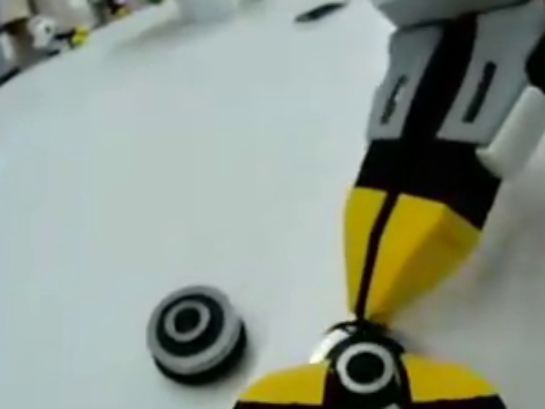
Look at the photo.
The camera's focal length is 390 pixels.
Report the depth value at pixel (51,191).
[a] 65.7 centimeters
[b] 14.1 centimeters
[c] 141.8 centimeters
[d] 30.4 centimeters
d
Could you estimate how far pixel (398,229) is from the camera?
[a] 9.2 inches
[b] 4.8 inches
b
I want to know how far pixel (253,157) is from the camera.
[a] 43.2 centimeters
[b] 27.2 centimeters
b
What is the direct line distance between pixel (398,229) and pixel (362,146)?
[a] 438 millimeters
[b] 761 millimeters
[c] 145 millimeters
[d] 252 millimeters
c
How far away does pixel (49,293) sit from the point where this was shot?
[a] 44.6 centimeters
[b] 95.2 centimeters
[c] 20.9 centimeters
c
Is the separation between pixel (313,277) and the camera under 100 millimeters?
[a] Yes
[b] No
b
